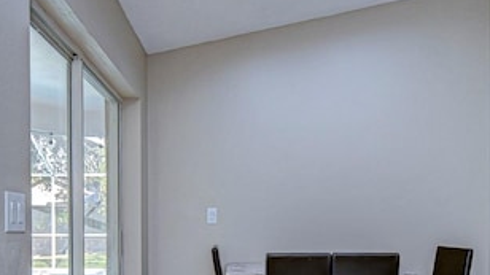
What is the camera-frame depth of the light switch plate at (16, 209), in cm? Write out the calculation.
Edge pixels: (14, 191), (15, 233)
Actual size across the line of sight: about 12.7 cm
Size in pixels = sqrt((15 - 14)^2 + (233 - 191)^2) = 42 px
Focal length: about 480 px
Distance from the camera = focal length * actual size / size in pixels = 480 * 12.7 / 42 = 145.1 cm
